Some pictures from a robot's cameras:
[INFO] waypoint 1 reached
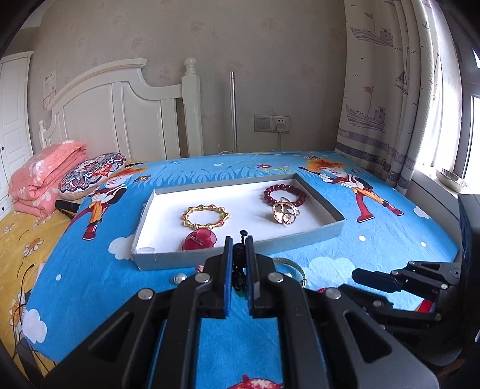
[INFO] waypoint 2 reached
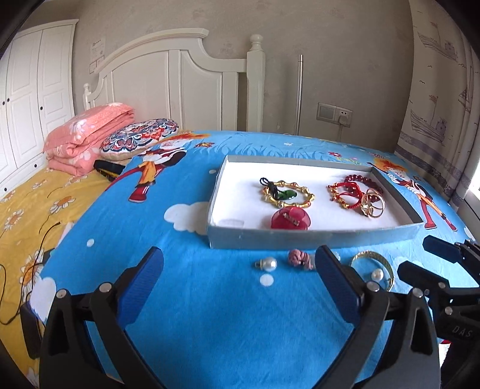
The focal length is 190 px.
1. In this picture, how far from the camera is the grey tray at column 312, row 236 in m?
Estimated at 0.165 meters.
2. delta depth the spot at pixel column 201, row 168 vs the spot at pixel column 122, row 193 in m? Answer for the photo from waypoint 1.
The gap is 0.119 meters.
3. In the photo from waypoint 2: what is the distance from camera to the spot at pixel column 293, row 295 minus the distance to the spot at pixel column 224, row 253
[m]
Roughly -0.040 meters.
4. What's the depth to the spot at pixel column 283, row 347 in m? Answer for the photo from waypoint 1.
That's 0.041 meters.
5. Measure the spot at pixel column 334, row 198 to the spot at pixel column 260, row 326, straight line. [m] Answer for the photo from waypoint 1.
Close to 0.292 meters.
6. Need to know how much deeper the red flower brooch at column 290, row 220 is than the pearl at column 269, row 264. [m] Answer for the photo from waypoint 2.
Depth difference is 0.027 meters.
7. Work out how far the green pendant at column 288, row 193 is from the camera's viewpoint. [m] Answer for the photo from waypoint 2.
Roughly 0.248 meters from the viewpoint.
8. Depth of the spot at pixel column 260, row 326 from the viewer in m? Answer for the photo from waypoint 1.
0.146 meters, roughly.
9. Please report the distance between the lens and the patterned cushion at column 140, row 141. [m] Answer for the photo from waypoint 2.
Roughly 0.587 meters.
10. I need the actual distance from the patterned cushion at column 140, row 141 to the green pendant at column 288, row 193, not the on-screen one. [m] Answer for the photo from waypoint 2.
Roughly 0.585 meters in a straight line.
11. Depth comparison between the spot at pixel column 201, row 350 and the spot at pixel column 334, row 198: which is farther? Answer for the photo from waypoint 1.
Looks like the spot at pixel column 334, row 198.
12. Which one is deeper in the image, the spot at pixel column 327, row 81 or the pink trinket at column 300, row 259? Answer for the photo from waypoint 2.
The spot at pixel column 327, row 81 lies farther out.
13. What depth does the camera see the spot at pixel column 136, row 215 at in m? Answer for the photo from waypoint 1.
It's about 0.306 meters away.
